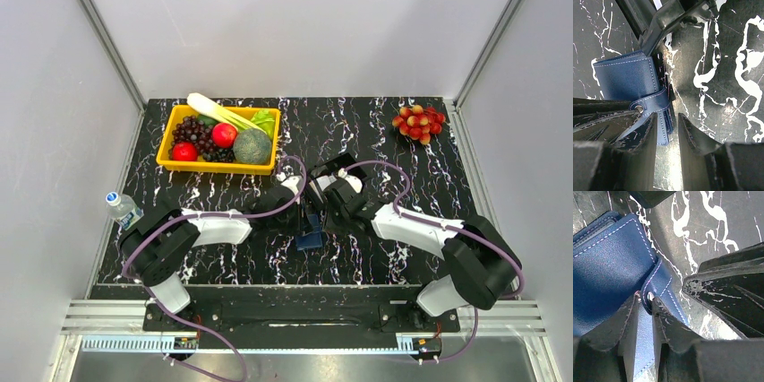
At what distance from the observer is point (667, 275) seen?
16.5 centimetres

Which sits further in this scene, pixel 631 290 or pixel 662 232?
pixel 662 232

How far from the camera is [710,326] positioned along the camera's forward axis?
0.779 feet

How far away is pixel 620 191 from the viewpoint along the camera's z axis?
146mm

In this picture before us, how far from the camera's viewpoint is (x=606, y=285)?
13.3 centimetres

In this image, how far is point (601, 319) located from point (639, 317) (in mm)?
26

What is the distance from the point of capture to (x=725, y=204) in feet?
0.70

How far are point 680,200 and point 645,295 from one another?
87 millimetres

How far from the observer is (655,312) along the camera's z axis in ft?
0.37

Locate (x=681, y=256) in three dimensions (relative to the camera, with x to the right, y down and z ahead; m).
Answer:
(0.011, -0.026, 0.193)

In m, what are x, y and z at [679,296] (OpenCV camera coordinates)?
(0.010, 0.009, 0.201)

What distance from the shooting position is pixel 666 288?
164 millimetres

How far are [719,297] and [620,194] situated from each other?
9.5 centimetres

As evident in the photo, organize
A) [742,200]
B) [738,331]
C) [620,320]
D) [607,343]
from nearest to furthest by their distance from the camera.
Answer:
1. [607,343]
2. [620,320]
3. [738,331]
4. [742,200]

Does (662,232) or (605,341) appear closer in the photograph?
(605,341)

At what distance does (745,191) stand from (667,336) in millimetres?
202

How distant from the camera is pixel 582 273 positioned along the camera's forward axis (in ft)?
0.40

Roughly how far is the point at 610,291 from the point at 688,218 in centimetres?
9.6

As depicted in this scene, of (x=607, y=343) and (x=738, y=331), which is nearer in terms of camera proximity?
(x=607, y=343)

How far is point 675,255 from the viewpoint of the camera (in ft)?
0.62

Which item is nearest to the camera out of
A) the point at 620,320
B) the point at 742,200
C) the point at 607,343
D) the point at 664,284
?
the point at 607,343

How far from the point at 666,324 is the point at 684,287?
5.6 centimetres

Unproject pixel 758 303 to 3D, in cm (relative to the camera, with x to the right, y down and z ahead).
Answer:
(4.7, 0.9, 12.2)
